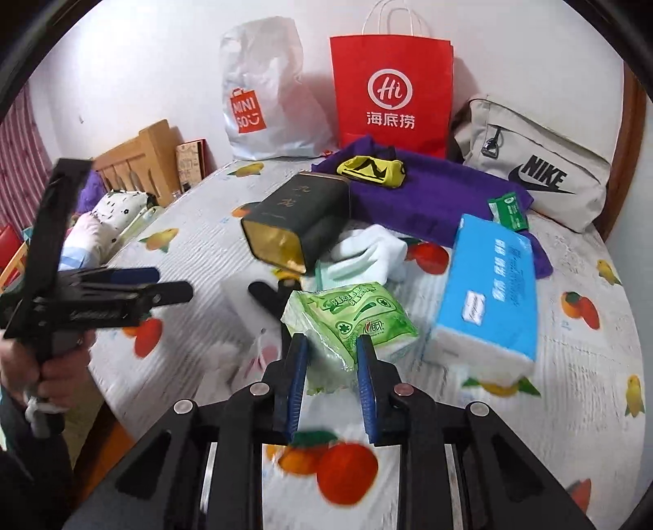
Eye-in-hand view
How far into the scene is the surface at 206,258, counting from the camera?

The distance from the camera to the surface at 206,258 is 12.3 inches.

Please compute the straight-line distance between the surface at 334,185 and the surface at 535,244.

The actual distance between the surface at 334,185 and the surface at 535,244 is close to 10.4 inches.

quick check: the surface at 365,186 or the surface at 334,185 closer to cam?

Looking at the surface at 365,186 and the surface at 334,185, what sits nearer the lens is the surface at 334,185.

Okay, the surface at 341,155 versus the surface at 346,211: which one's closer to the camera?

Of the surface at 341,155 and the surface at 346,211, the one in front from the camera's view is the surface at 346,211.

Let me know the depth of the surface at 535,244.

From the lens, the surface at 535,244 is about 9.2 inches away.

What's the depth of the surface at 162,361 in this frame?

Seen from the camera, the surface at 162,361 lies at a depth of 8.0 inches.

